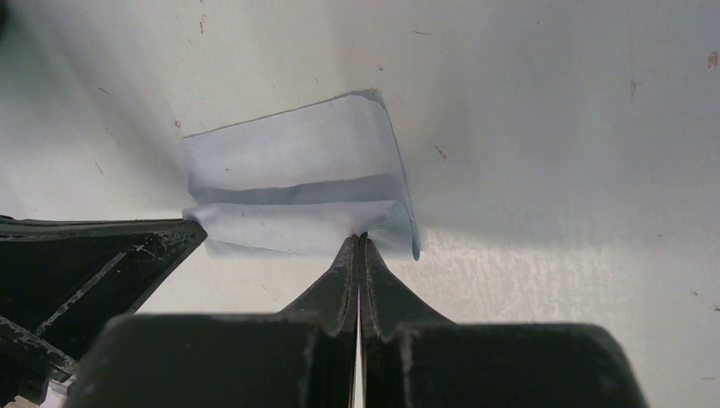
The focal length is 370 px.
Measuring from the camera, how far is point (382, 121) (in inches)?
5.54

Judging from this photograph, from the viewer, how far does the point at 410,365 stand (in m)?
0.03

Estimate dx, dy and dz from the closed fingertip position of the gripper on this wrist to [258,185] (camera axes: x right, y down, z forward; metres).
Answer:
(-0.052, -0.026, 0.038)

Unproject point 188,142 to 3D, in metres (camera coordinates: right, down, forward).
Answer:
(-0.095, -0.034, 0.199)

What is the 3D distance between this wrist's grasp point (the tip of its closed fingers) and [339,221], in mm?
26

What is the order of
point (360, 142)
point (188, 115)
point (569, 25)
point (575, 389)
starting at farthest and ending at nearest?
point (188, 115) > point (360, 142) > point (569, 25) > point (575, 389)

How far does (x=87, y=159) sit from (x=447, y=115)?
0.851ft

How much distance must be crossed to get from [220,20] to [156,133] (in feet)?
0.28

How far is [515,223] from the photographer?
0.13m

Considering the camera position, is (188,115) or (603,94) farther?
(188,115)

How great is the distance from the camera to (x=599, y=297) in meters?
0.13

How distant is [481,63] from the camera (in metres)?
0.12

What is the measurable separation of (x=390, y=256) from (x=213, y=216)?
0.11 meters

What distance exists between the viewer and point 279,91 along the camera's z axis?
0.16 m

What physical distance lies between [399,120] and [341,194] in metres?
0.04

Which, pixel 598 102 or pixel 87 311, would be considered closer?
pixel 598 102

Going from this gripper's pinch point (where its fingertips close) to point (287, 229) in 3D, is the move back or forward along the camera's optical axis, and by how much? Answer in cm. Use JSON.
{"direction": "forward", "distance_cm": 4.1}

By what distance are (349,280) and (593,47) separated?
0.308 ft

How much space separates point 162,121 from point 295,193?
92 mm

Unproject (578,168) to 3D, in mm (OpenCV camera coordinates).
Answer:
(69, -11, 116)

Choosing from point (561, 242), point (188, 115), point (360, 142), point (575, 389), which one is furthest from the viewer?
point (188, 115)

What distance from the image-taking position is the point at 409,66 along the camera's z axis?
128mm

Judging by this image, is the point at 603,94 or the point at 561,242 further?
the point at 561,242

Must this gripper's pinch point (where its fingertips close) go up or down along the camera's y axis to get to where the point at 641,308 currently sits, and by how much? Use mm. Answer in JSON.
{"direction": "down", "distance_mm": 19}

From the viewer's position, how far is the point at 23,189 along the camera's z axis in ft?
1.09

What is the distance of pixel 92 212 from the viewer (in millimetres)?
289

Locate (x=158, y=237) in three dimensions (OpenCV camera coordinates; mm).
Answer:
(-106, 17, 189)
